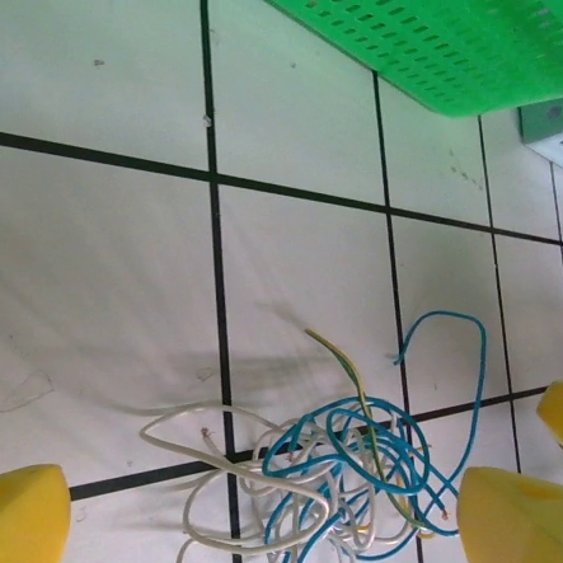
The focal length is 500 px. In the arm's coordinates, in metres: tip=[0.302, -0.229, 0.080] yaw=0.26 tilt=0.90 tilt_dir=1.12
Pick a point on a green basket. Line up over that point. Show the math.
Green basket: at (467, 57)
Where the gripper would land: (109, 455)
Error right in the image ≈ 0.124 m
Error up in the image ≈ 0.156 m
Image right, in the arm's axes = (cos(yaw), sin(yaw)) = (cos(0.26), sin(0.26)) = (0.966, 0.257)
Image up, in the arm's axes = (-sin(yaw), cos(yaw)) = (-0.257, 0.966)
Move = error right × image right + error up × image up = 0.124 × (0.966, 0.257) + 0.156 × (-0.257, 0.966) = (0.080, 0.183) m
New position = tip + move = (0.302, -0.229) + (0.080, 0.183) = (0.382, -0.046) m
Length of the move = √(0.080² + 0.183²) = 0.200 m
Lined up before moving (within 0.02 m)? 0.200 ≥ 0.02, so no
